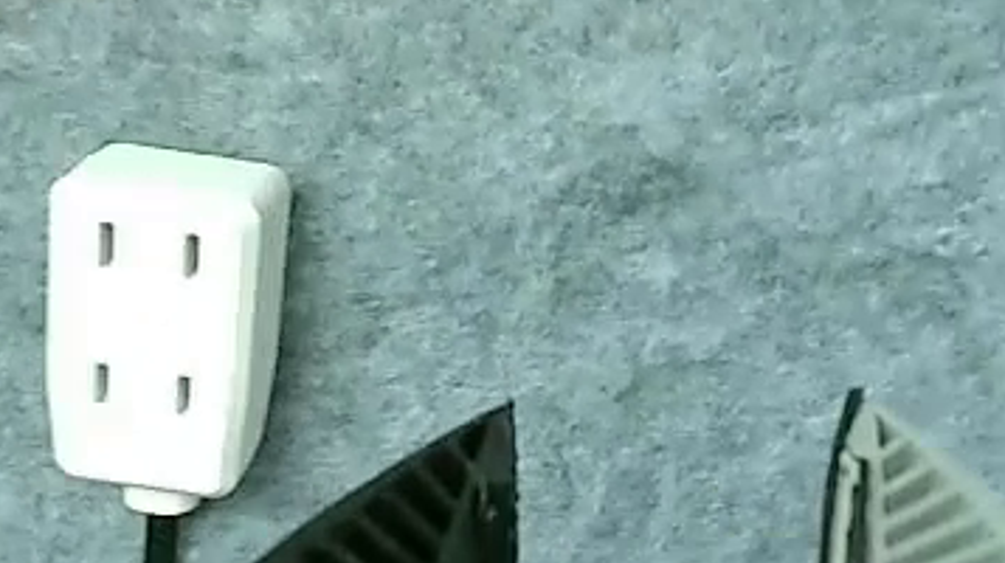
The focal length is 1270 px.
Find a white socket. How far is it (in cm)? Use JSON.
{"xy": [167, 319], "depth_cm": 18.3}
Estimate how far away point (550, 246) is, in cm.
20.1
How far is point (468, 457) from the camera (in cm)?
12.2
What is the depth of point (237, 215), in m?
0.179
